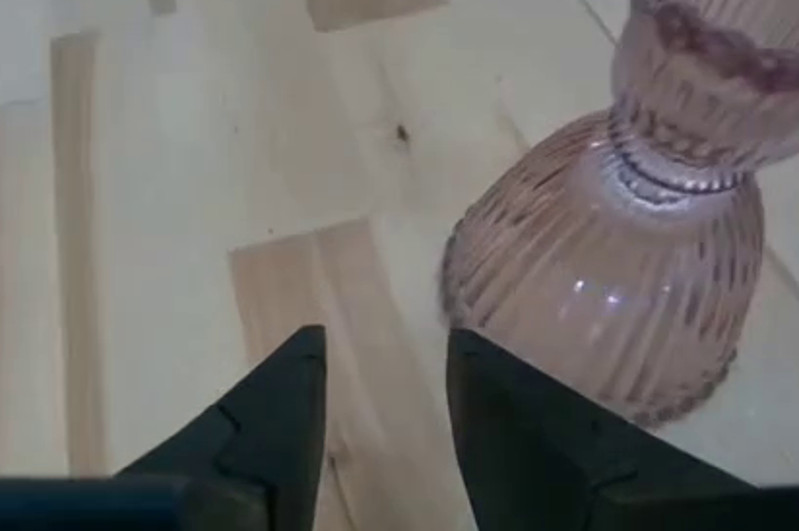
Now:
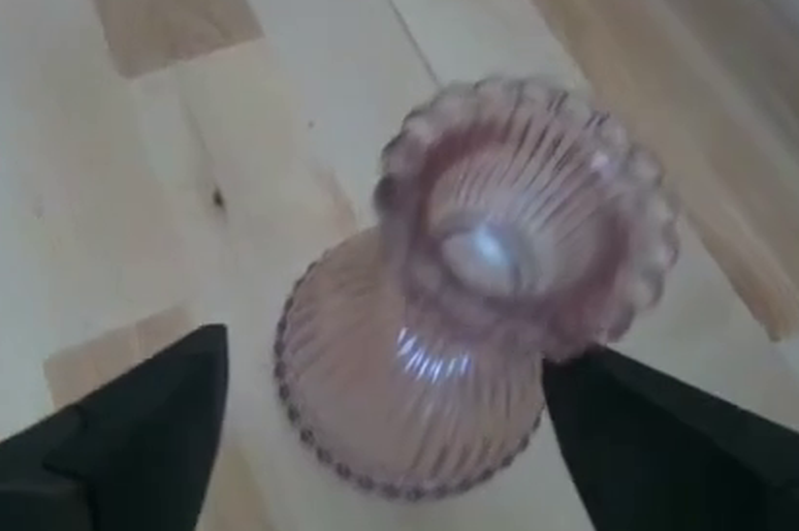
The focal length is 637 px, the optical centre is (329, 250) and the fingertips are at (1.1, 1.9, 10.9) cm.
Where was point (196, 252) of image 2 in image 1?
[378, 176]
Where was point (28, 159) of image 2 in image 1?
[230, 91]
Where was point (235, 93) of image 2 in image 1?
[422, 49]
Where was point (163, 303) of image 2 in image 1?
[344, 215]
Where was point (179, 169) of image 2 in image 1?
[366, 108]
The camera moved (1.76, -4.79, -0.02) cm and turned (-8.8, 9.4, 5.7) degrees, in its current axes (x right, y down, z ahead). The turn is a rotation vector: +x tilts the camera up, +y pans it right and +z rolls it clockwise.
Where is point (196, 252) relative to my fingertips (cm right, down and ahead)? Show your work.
Match in image 1: (378, 176)
Lens distortion: small
Corrected for the turn = (378, 176) rotated by (8.8, -9.4, -5.7) degrees = (260, 75)
Disparity in y = 75 - 252 = -177 px
Pixels from centre = 75 - 250 = -175 px
Depth = (focal length · move down - pixels from centre · move ahead) / disparity = (637 · (-4.79) - (-175) · (-0.02)) / (-177) = (-3051.23 - 3.5) / (-177) = -3054.73 / (-177) = 17.3 cm
Right of the camera = (x - centre x) · depth / focal length = (196 - 329) · 17.3 / 637 = -3.6 cm
Down from the camera = (y - centre y) · depth / focal length = (252 - 250) · 17.3 / 637 = 0.1 cm
From the fingertips = (right, down, depth) - fingertips = (-3.6, 0.1, 17.3) - (1.1, 1.9, 10.9) = (-4.7, -1.8, 6.4) cm
Between the fingers? no
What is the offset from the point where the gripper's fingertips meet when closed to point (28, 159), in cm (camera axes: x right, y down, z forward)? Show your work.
Match in image 1: (230, 91)
Lens distortion: small
Corrected for the turn = (230, 91) rotated by (8.8, -9.4, -5.7) degrees = (88, -10)
Disparity in y = -10 - 159 = -169 px
Pixels from centre = -10 - 250 = -260 px
Depth = (focal length · move down - pixels from centre · move ahead) / disparity = (637 · (-4.79) - (-260) · (-0.02)) / (-169) = (-3051.23 - 5.2) / (-169) = -3056.43 / (-169) = 18.1 cm
Right of the camera = (x - centre x) · depth / focal length = (28 - 329) · 18.1 / 637 = -8.6 cm
Down from the camera = (y - centre y) · depth / focal length = (159 - 250) · 18.1 / 637 = -2.6 cm
From the fingertips = (right, down, depth) - fingertips = (-8.6, -2.6, 18.1) - (1.1, 1.9, 10.9) = (-9.7, -4.5, 7.2) cm
Between the fingers? no
